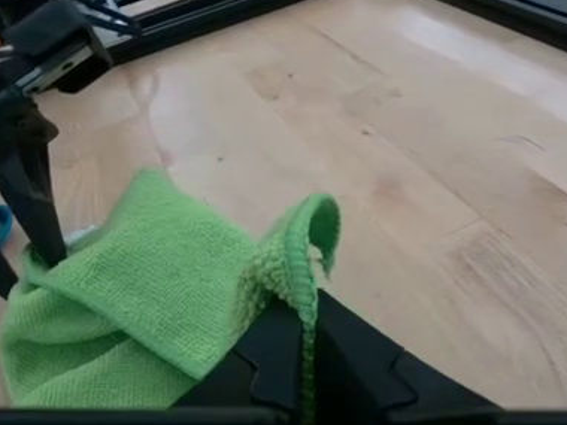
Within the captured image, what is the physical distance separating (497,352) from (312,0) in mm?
437

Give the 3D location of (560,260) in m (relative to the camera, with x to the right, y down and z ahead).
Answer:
(0.130, 0.023, 0.236)

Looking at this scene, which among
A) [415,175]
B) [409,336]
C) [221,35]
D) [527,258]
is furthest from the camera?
[221,35]

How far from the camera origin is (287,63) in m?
0.433

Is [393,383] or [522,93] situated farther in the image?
[522,93]

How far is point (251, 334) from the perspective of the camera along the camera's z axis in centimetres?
8.0

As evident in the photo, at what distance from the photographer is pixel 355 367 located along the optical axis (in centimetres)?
7.0

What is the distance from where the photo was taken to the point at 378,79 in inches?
15.18

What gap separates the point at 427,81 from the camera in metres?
0.372

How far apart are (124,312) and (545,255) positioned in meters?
0.197

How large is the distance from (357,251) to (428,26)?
0.275 metres

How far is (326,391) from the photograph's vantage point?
0.271 feet

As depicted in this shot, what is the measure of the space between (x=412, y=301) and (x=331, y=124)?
16.1 cm

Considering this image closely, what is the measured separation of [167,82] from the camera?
44.2cm

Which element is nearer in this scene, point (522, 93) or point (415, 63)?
point (522, 93)

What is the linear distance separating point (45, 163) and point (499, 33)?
0.362 metres

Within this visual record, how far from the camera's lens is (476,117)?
330 mm

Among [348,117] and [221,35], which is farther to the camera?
[221,35]

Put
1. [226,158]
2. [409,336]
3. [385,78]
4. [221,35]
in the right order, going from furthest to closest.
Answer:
1. [221,35]
2. [385,78]
3. [226,158]
4. [409,336]

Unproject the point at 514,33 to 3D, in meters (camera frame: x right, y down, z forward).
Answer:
(0.185, -0.144, 0.405)

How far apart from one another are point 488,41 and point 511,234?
0.713 feet

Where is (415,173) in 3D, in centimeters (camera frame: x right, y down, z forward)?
(7.8, -2.3, 29.7)

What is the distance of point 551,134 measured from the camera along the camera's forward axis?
304mm
